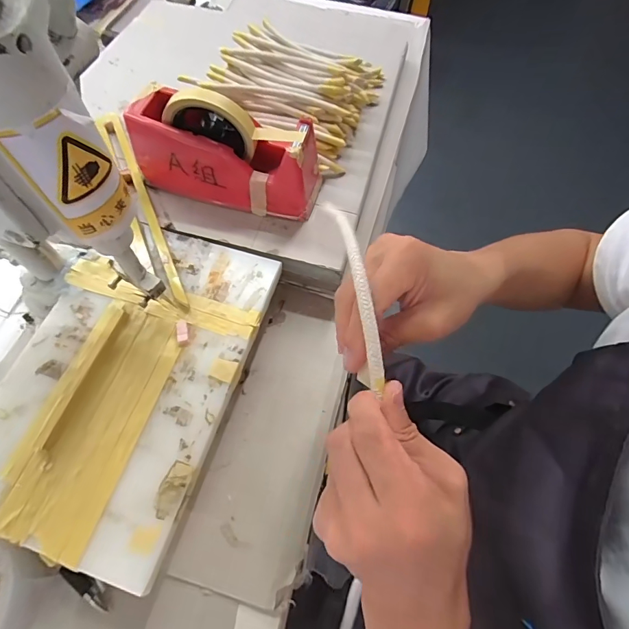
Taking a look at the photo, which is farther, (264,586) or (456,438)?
(456,438)

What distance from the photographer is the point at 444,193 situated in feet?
5.246

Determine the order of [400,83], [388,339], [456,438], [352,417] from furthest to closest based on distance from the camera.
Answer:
1. [400,83]
2. [456,438]
3. [388,339]
4. [352,417]

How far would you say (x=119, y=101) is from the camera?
1.731 feet

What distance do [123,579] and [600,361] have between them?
0.385 metres

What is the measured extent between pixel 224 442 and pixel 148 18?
646 millimetres

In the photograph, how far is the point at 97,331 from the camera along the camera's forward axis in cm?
38.8

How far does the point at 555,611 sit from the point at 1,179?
391mm

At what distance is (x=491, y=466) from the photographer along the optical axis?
34.9 cm

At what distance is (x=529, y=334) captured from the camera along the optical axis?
623mm

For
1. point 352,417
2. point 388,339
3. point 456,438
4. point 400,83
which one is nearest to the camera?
point 352,417

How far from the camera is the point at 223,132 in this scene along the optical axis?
1.323 feet

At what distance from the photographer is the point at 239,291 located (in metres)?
0.412

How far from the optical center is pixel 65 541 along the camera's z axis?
0.321 meters

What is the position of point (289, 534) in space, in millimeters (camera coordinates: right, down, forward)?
(-23, 196, 385)

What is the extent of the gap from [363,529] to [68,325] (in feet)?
1.097

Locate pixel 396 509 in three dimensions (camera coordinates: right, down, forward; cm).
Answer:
(3.9, 9.1, 20.1)

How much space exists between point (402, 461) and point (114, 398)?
270mm

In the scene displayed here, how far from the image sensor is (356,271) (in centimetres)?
25.3

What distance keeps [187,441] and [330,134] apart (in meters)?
0.365

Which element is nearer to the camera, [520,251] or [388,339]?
[388,339]

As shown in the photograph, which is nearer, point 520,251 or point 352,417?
point 352,417

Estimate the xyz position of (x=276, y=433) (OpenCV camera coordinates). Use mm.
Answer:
(-38, 117, 420)
